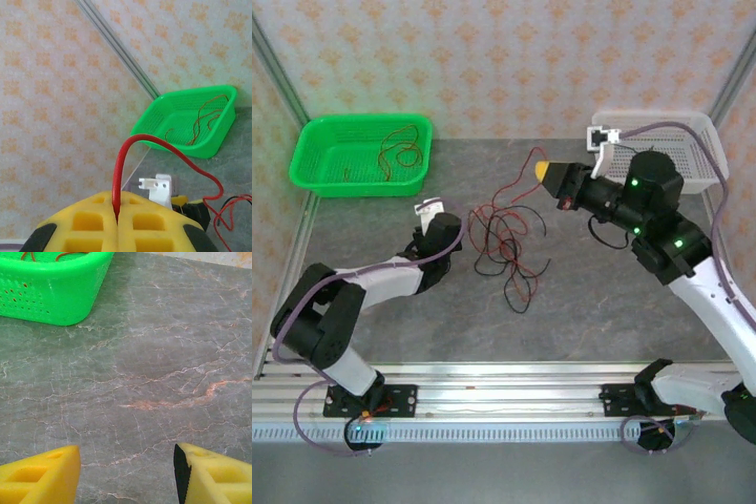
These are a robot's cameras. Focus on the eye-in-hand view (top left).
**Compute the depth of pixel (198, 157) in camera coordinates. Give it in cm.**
65 centimeters or so.

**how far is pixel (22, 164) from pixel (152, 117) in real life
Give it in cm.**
That's roughly 54 centimeters.

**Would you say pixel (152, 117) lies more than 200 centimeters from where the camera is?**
Nope.

